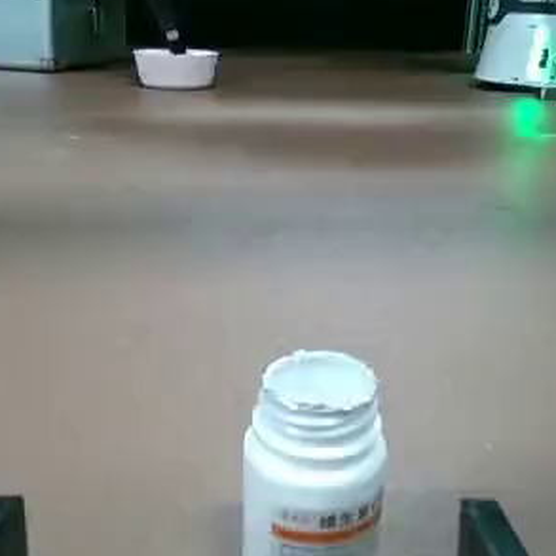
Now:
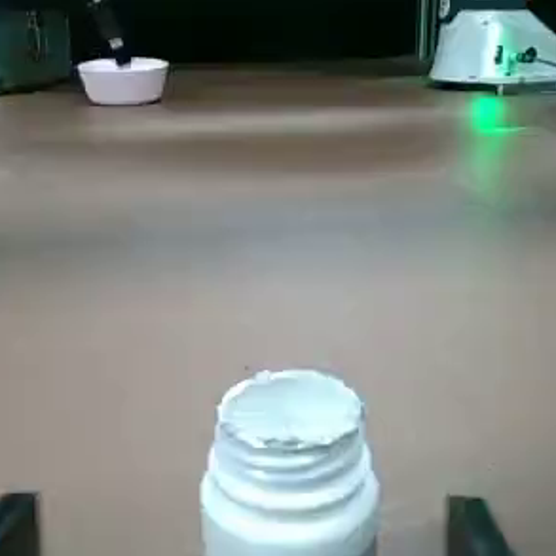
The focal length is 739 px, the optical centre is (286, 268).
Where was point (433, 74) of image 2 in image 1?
[478, 74]
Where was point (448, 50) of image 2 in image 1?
[494, 50]
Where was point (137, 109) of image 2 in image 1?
[188, 93]
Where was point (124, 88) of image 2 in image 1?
[176, 73]
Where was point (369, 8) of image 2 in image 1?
[419, 2]
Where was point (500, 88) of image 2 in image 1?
[542, 91]
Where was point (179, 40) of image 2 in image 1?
[233, 26]
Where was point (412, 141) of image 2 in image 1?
[450, 142]
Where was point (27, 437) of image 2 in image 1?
[89, 393]
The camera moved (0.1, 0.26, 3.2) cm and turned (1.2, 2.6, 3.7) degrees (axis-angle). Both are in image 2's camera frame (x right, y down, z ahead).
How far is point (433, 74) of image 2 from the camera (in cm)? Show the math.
In image 1: (478, 74)
Lens distortion: small
With the camera's turn undone = (478, 74) rotated by (-1.2, -2.6, -3.7) degrees = (430, 82)
Parallax in y = 82 - 74 = 8 px, too small to triangulate
Depth by eye ≈ 113.6 cm
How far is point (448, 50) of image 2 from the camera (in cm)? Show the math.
In image 1: (494, 50)
Lens distortion: small
With the camera's turn undone = (494, 50) rotated by (-1.2, -2.6, -3.7) degrees = (443, 57)
Parallax in y = 57 - 50 = 7 px, too small to triangulate
Depth by eye ≈ 110.2 cm
